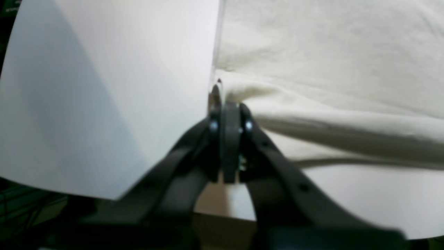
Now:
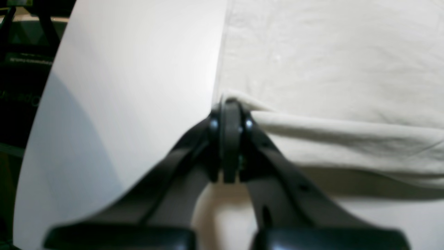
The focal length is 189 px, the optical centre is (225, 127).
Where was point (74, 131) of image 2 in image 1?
[50, 32]
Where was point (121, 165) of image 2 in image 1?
[109, 72]
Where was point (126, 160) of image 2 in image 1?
[115, 67]
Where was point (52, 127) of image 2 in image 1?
[23, 29]
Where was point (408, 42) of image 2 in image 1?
out of view
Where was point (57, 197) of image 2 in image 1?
[38, 109]
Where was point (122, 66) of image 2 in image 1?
out of view
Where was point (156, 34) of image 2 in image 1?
out of view
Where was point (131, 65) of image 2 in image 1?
out of view
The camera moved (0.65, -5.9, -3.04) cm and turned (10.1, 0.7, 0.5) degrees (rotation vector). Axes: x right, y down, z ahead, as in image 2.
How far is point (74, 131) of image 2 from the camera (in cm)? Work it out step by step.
In image 1: (50, 32)
Lens distortion: too large to triangulate
Depth: about 21.0 cm
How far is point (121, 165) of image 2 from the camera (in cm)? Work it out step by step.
In image 1: (109, 72)
Lens distortion: small
Without the rotation = (109, 72) rotated by (-10.1, -0.7, -0.5) degrees = (110, 107)
Shift in y = 107 - 165 = -58 px
Pixels from centre = 107 - 127 = -20 px
Depth = (focal length * move down - pixels from centre * move ahead) / shift = (189 * (-5.9) - (-20) * (-3.04)) / (-58) = (-1115.1 - 60.8) / (-58) = -1175.9 / (-58) = 20.3 cm
